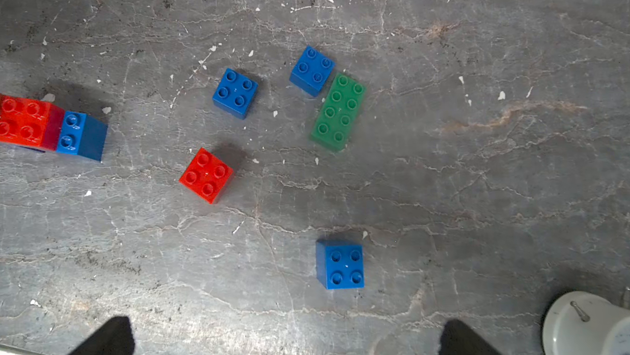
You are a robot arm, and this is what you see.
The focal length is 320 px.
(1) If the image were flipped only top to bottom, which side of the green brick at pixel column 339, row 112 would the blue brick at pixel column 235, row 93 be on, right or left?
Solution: Left
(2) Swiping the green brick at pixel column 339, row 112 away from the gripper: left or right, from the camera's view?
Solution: Right
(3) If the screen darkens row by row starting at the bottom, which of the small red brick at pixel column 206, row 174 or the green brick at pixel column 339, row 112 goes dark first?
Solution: The small red brick
